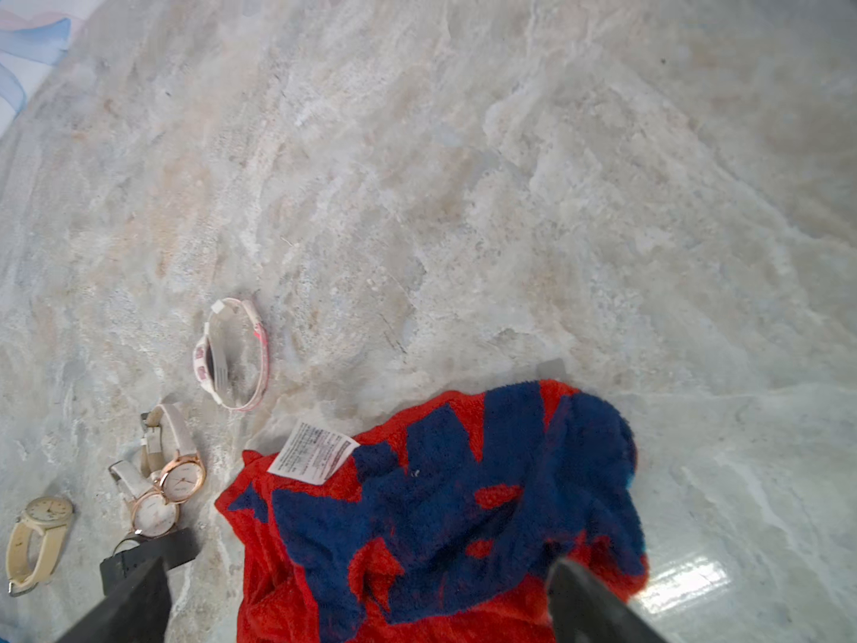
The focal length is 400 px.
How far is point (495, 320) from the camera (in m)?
0.220
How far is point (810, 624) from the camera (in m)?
0.161
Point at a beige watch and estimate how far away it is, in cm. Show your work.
Position in the image: (47, 516)
Edges: (18, 595), (51, 496)
Apparent span = √((51 − 18)² + (595 − 496)²) = 104 px
Physical span ≈ 8.1 cm
Distance = focal length × physical span ÷ apparent span = 400 × 8.1 ÷ 104 = 31.2 cm
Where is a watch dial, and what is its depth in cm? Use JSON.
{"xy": [186, 476], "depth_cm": 27.6}
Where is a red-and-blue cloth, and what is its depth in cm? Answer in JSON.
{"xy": [399, 560], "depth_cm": 20.0}
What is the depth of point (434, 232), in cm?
23.7
